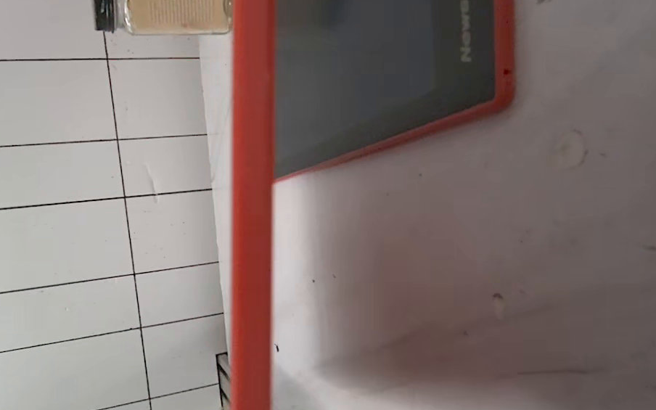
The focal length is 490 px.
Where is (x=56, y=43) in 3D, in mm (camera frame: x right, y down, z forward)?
(-295, -162, 512)

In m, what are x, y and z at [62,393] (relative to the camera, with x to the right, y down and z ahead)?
(-0.304, 0.199, 0.496)

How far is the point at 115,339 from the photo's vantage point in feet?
1.724

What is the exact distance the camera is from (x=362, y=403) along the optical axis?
0.833 feet

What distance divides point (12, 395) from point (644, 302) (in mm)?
574

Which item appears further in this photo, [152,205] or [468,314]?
[152,205]

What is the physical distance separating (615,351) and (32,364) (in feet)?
1.803

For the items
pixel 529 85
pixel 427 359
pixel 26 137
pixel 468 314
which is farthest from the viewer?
pixel 26 137

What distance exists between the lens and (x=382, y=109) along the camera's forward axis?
0.214 m

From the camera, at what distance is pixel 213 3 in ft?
1.293

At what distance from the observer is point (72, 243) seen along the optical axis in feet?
1.673

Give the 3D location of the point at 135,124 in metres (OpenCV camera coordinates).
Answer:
(-0.223, -0.085, 0.547)

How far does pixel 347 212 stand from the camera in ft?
0.847

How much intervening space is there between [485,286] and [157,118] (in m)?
0.477

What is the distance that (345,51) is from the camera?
0.239 m

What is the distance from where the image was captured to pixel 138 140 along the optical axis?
0.547m

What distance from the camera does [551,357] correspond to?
14.8 centimetres

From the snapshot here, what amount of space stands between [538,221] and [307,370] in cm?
21.6

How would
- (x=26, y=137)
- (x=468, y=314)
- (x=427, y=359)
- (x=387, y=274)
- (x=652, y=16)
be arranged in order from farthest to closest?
1. (x=26, y=137)
2. (x=387, y=274)
3. (x=427, y=359)
4. (x=468, y=314)
5. (x=652, y=16)

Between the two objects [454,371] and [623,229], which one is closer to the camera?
[623,229]

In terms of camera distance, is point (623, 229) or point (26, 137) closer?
point (623, 229)

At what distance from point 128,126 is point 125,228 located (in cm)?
10.8

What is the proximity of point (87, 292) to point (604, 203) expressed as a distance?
0.520 m
